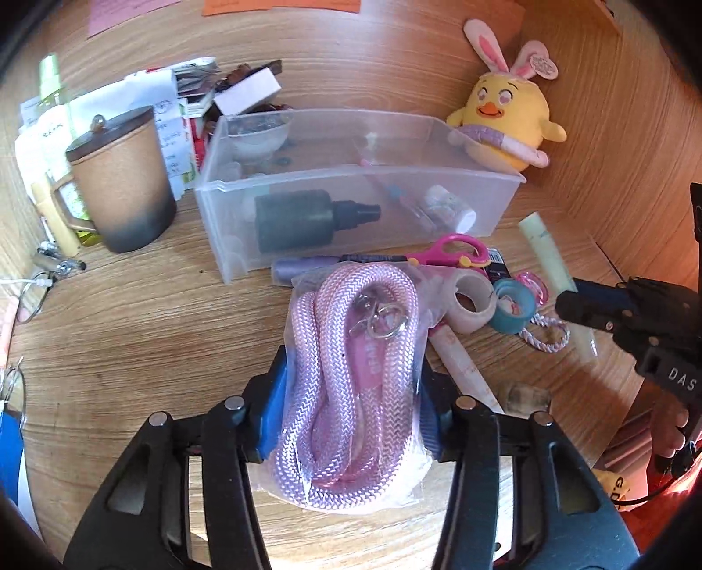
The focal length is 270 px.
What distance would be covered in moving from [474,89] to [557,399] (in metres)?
0.455

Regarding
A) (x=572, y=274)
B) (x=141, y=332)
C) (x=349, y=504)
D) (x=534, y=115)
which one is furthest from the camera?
(x=534, y=115)

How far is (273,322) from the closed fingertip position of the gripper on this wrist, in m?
0.060

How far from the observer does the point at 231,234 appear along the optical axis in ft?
0.496

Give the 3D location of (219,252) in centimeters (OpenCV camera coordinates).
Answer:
(-8.2, -1.9, 15.5)

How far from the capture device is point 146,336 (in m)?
0.141

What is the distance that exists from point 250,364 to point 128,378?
0.287 ft

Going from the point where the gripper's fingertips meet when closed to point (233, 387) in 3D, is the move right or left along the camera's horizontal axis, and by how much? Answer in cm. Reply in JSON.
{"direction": "left", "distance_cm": 6.5}

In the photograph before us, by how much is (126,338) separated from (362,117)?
0.309m

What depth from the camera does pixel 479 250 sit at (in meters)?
0.212

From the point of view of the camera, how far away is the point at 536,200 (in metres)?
0.339

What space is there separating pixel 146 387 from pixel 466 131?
0.463 metres

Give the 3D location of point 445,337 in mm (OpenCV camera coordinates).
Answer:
(57, 32, 154)

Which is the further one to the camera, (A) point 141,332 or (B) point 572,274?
(B) point 572,274

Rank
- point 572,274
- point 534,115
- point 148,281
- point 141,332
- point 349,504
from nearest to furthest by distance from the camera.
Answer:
point 349,504 → point 141,332 → point 148,281 → point 572,274 → point 534,115

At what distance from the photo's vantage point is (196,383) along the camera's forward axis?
129 millimetres

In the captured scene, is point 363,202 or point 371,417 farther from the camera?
point 363,202

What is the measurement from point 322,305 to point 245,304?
74 millimetres

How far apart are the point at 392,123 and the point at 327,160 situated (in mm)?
91

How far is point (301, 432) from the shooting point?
0.287 feet

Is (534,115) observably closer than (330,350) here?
No

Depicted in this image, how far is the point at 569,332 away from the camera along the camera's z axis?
0.536 ft

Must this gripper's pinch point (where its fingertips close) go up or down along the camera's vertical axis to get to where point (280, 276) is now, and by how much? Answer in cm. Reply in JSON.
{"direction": "up", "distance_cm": 4.0}

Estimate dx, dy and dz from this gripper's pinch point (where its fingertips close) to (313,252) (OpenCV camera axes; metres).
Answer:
(-0.026, -0.057, 0.062)

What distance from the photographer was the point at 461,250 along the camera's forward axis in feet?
0.713

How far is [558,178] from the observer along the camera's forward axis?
1.102 feet

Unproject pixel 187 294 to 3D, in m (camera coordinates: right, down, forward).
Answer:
(-0.117, 0.008, 0.168)
